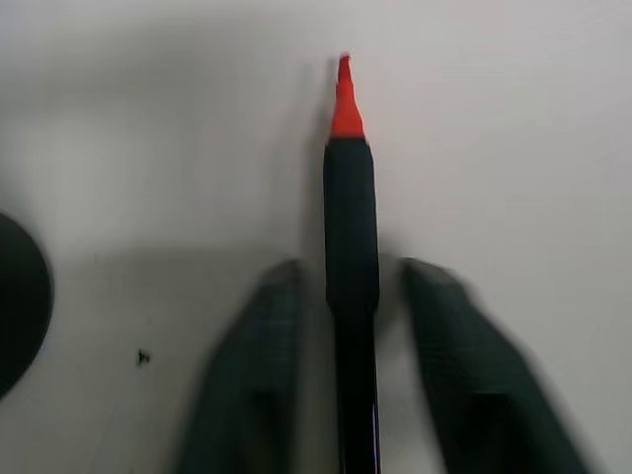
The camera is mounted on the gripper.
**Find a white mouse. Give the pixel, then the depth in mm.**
I can't spot any white mouse.

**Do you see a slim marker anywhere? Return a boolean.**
True

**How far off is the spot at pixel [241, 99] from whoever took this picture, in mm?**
It's 119 millimeters away.

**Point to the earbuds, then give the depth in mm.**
I don't see the earbuds anywhere in the frame.

